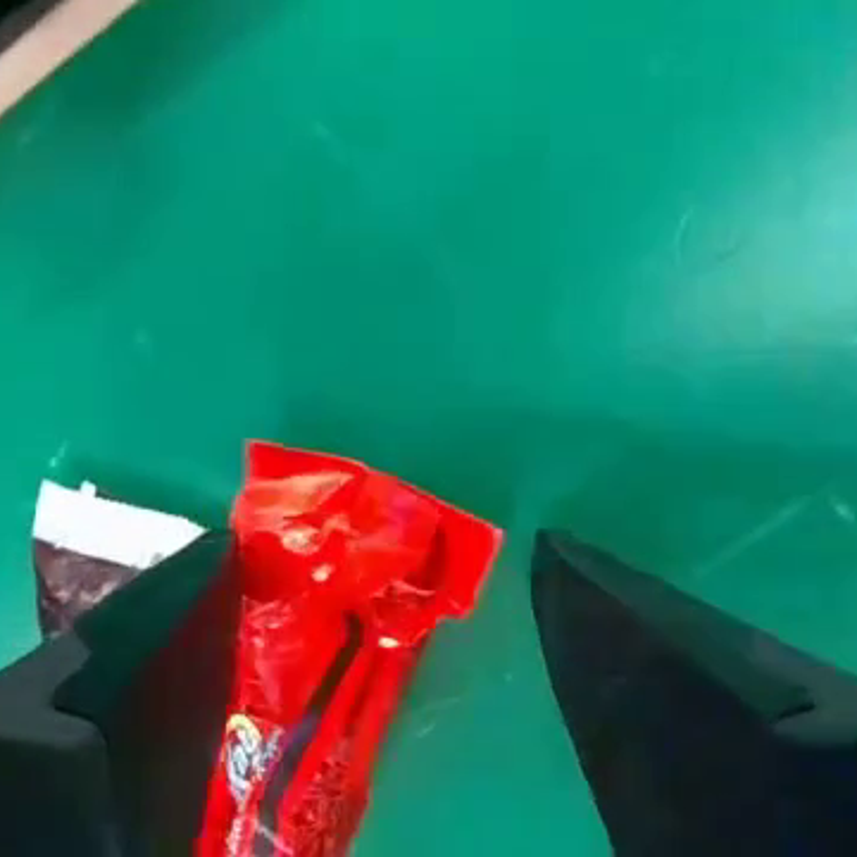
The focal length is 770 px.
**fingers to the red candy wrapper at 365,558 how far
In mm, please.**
13 millimeters

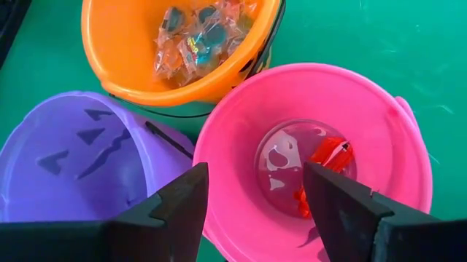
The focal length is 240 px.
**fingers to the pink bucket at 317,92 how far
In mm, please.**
101 millimeters

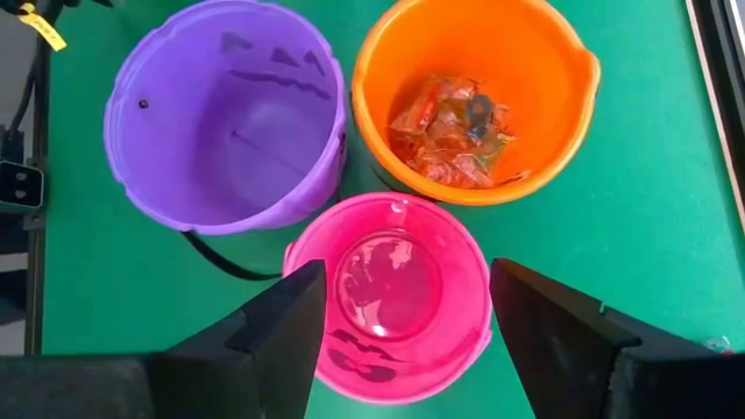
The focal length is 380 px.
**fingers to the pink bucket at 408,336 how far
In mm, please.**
279 millimeters

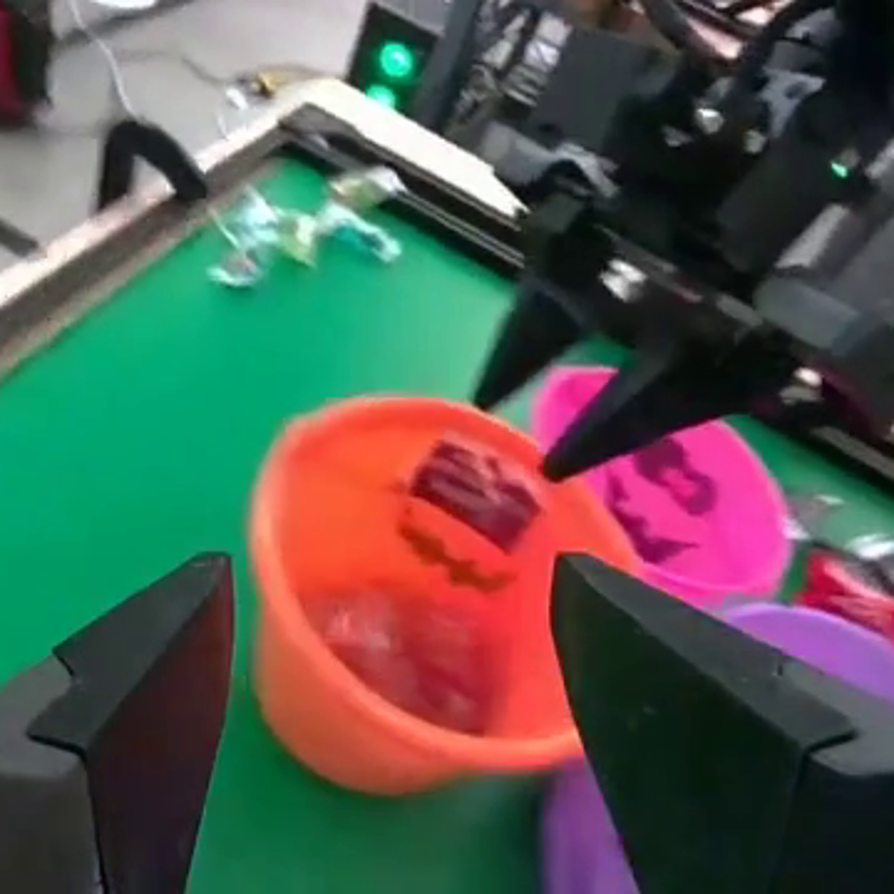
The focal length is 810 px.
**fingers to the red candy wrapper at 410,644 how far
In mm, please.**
316 millimeters

